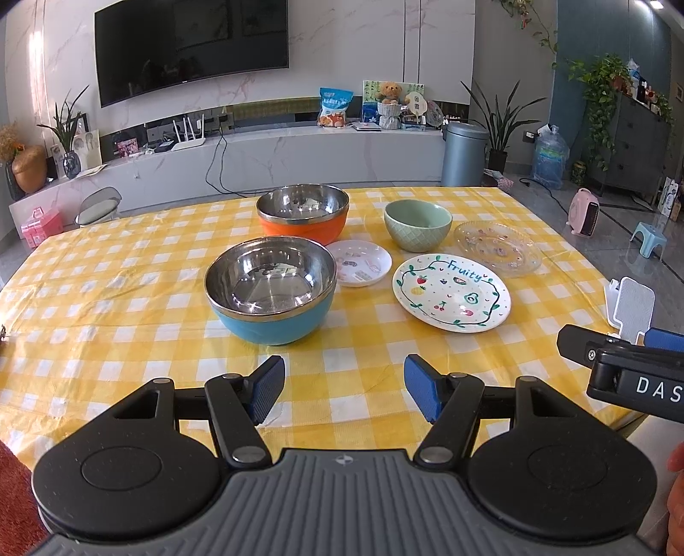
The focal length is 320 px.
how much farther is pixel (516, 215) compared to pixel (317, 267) 23.7 cm
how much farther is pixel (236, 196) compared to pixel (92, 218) 46.8 cm
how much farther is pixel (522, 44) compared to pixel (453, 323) 113.8 cm
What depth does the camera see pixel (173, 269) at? 40.8 cm
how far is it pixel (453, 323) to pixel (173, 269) 37.1 cm
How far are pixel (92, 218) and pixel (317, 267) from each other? 145.1 cm
